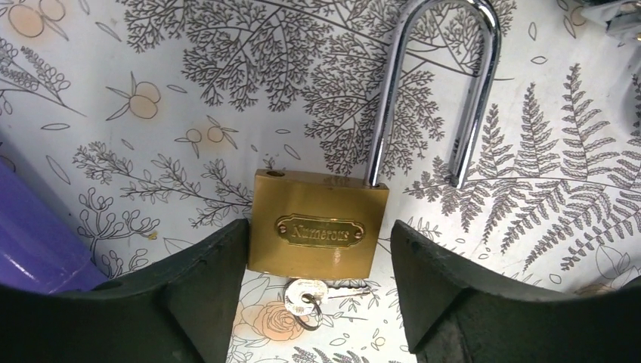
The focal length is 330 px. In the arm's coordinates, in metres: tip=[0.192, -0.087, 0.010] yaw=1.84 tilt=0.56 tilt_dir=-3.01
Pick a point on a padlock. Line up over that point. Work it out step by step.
Padlock: pixel (317, 211)
Where the gripper would land: (317, 225)
Gap right in the picture ≈ -0.001 m
Gap up in the picture ≈ 0.012 m
Picture right, in the arm's axes = (cos(yaw), sin(yaw)) = (cos(1.84), sin(1.84)) = (-0.266, 0.964)
Picture up, in the arm's axes = (-sin(yaw), cos(yaw)) = (-0.964, -0.266)
Move = gap right × picture right + gap up × picture up = -0.001 × (-0.266, 0.964) + 0.012 × (-0.964, -0.266) = (-0.011, -0.004) m
Target = tip + move = (0.192, -0.087) + (-0.011, -0.004) = (0.181, -0.091) m
Length of the move = √((-0.011)² + (-0.004)²) = 0.012 m
Lined up before moving (within 0.02 m)? 0.012 < 0.02, so yes
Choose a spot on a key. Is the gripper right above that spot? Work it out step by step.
Key: pixel (312, 287)
Where the gripper would land: (317, 225)
Gap right in the picture ≈ -0.002 m
Gap up in the picture ≈ -0.037 m
Picture right, in the arm's axes = (cos(yaw), sin(yaw)) = (cos(1.84), sin(1.84)) = (-0.266, 0.964)
Picture up, in the arm's axes = (-sin(yaw), cos(yaw)) = (-0.964, -0.266)
Move = gap right × picture right + gap up × picture up = -0.002 × (-0.266, 0.964) + (-0.037) × (-0.964, -0.266) = (0.036, 0.008) m
Target = tip + move = (0.192, -0.087) + (0.036, 0.008) = (0.228, -0.079) m
Length of the move = √(0.036² + 0.008²) = 0.037 m
Lined up (within 0.02 m)? 0.037 ≥ 0.02, so no
